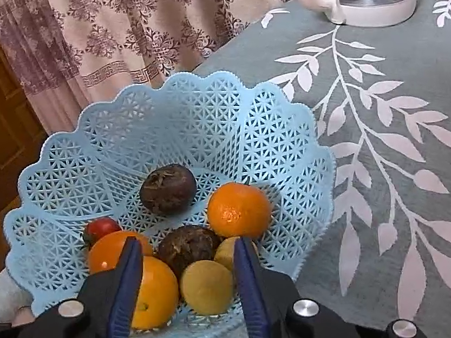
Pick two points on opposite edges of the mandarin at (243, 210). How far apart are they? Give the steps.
Physical size ≈ 3.9 cm
Edge pixels: (207, 209), (271, 212)
Size in pixels = √((271 − 207)² + (212 − 209)²) = 64 px
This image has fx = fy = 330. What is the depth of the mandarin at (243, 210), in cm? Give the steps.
Depth = focal length × physical size ÷ size in pixels = 330 × 3.9 ÷ 64 = 20.1 cm
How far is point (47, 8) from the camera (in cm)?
121.1
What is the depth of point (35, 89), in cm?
142.1
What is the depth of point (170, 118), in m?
0.283
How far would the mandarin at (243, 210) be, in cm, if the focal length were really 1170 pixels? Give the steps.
Depth = focal length × physical size ÷ size in pixels = 1170 × 3.9 ÷ 64 = 71.3 cm
